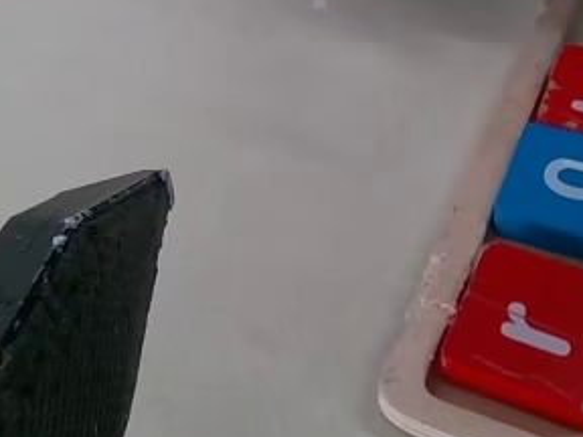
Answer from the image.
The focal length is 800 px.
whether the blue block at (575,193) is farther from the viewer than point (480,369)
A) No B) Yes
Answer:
B
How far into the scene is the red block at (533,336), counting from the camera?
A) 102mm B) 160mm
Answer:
B
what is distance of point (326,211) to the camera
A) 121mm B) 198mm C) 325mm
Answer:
B
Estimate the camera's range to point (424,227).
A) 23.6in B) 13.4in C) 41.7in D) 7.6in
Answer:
D
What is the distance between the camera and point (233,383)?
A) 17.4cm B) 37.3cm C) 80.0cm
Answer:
A
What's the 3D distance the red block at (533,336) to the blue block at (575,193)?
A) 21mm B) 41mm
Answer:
B
